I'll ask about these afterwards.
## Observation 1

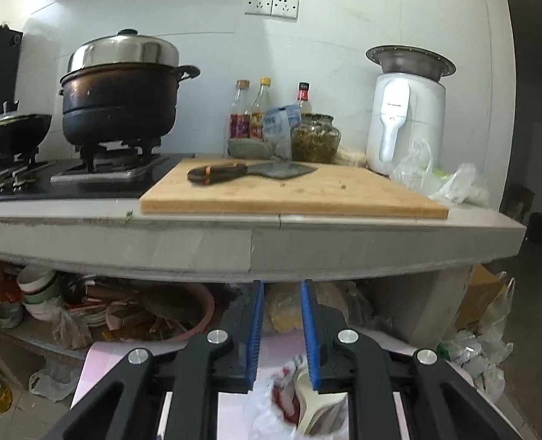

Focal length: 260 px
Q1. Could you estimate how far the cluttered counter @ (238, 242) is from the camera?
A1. about 0.297 m

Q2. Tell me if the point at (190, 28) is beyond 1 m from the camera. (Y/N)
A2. N

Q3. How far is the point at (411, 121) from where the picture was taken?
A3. about 0.565 m

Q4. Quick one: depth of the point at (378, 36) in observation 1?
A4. about 0.705 m

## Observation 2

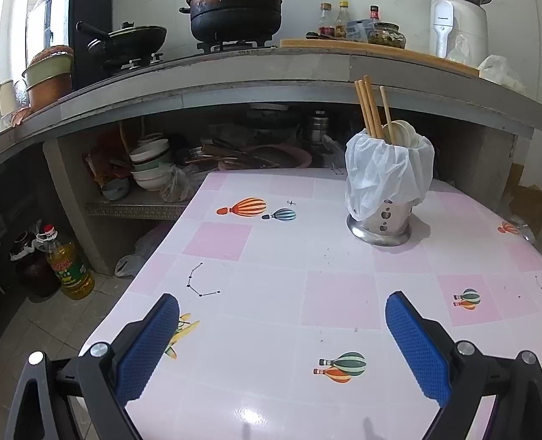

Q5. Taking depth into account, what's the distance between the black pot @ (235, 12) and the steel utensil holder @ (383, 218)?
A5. about 0.621 m

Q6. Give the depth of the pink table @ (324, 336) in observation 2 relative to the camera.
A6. about 0.269 m

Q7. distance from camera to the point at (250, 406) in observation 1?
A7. about 0.213 m

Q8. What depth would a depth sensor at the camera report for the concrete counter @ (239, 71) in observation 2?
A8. about 0.453 m

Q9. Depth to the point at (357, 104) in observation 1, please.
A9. about 0.792 m

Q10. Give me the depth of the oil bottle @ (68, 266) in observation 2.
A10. about 0.826 m

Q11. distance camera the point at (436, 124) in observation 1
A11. about 0.573 m

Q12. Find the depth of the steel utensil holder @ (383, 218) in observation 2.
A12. about 0.380 m

